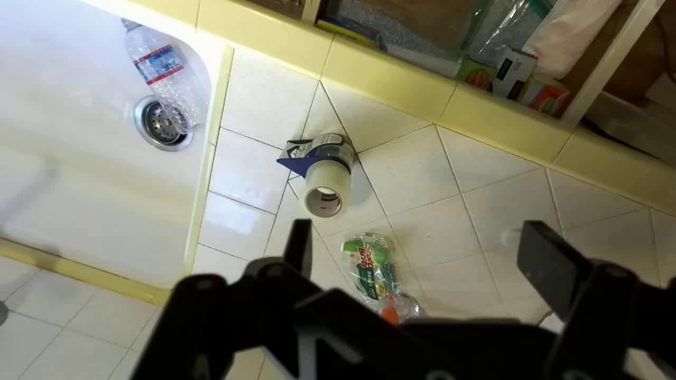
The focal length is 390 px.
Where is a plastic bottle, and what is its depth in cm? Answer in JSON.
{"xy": [160, 62], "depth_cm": 62.0}
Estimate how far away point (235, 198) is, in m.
0.585
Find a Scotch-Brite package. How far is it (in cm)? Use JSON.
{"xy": [367, 247], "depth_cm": 56.8}
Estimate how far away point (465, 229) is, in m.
0.554
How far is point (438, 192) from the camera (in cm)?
52.9
